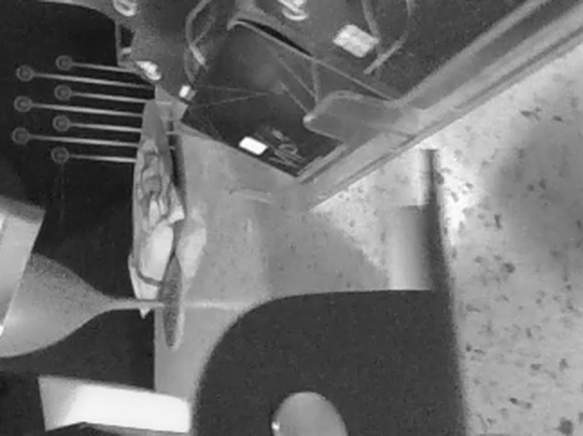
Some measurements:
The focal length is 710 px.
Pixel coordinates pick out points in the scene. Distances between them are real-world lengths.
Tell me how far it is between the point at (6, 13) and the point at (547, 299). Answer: Roughly 78.6 centimeters.
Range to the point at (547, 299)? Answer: Roughly 14.2 centimeters.
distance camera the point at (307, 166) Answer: Roughly 26.6 centimeters.
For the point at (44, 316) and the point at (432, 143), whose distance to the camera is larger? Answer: The point at (44, 316).
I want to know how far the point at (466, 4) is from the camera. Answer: Roughly 14.7 centimeters.
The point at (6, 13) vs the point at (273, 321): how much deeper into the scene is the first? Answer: Roughly 72.0 centimeters.
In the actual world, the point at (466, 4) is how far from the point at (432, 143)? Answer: Roughly 5.2 centimeters.
